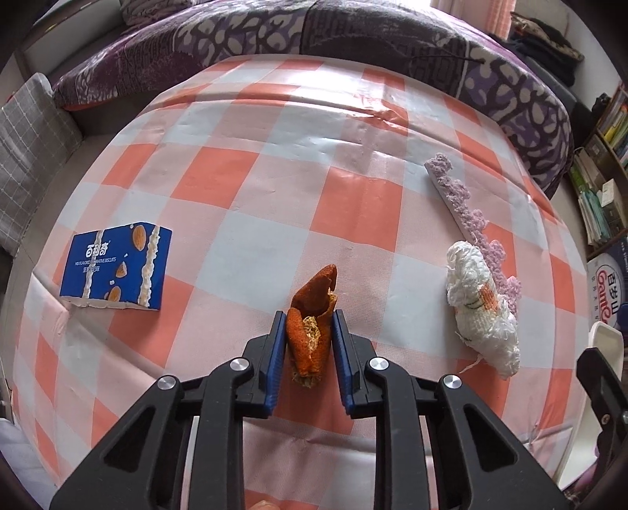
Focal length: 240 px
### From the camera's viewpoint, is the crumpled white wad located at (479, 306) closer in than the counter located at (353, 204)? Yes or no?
yes

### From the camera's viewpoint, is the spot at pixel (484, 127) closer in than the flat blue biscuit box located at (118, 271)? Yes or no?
no

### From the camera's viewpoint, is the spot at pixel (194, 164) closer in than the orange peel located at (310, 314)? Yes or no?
no

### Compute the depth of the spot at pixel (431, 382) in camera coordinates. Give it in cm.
7.2 cm

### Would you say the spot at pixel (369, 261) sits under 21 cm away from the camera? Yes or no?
yes

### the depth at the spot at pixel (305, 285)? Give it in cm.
11.6 cm

